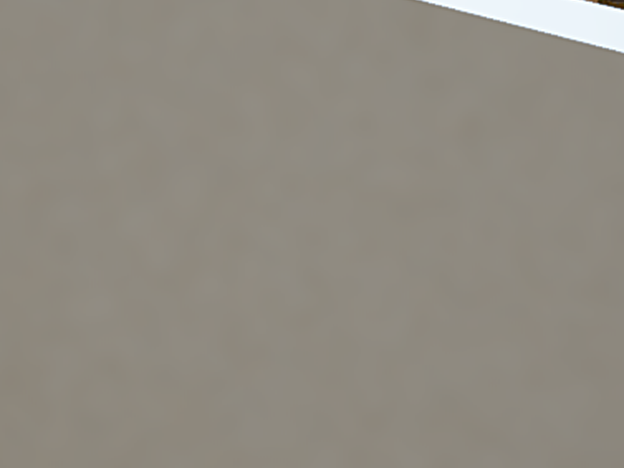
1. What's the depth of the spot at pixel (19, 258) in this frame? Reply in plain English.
Around 48.0 centimeters.
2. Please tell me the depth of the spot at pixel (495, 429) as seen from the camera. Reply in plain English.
The depth is 35.6 centimeters.
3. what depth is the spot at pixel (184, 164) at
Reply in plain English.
Around 38.1 centimeters.
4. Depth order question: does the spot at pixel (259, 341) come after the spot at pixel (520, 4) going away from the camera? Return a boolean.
true
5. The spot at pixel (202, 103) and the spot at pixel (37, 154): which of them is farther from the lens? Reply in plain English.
Looks like the spot at pixel (37, 154).
